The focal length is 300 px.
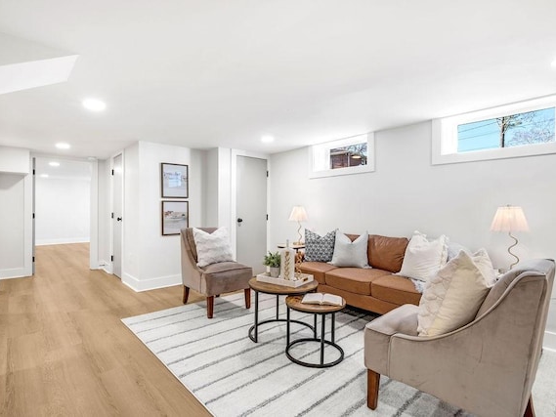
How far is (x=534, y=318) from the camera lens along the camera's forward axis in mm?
1309

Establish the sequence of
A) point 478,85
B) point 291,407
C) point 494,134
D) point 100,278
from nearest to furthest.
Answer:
1. point 291,407
2. point 478,85
3. point 494,134
4. point 100,278

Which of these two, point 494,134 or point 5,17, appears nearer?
point 5,17

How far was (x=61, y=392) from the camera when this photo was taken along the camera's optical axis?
201 centimetres

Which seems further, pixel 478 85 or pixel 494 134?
pixel 494 134

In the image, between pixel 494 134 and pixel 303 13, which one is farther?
pixel 494 134

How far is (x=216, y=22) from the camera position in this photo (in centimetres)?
165

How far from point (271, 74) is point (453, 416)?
8.32 feet

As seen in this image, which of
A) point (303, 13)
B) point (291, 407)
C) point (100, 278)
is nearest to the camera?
point (303, 13)

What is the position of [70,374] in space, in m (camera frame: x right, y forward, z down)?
(-1.52, 2.21, 1.22)

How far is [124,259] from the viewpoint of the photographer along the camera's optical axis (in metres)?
4.94

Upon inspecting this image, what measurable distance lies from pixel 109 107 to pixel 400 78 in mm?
2696

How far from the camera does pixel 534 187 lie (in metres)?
2.74

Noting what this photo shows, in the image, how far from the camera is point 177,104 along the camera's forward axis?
2.97 metres

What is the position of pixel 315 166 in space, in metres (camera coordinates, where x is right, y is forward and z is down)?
(0.59, 4.80, -0.67)

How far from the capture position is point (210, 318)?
3267 millimetres

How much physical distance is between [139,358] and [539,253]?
3.57 m

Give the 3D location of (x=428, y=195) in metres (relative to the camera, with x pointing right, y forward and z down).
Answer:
(1.72, 3.44, -0.15)

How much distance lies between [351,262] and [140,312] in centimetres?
255

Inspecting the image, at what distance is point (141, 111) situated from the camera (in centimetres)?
314

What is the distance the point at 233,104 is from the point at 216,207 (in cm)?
234

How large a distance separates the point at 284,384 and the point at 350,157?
3249 mm

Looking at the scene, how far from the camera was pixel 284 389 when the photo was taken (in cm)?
201
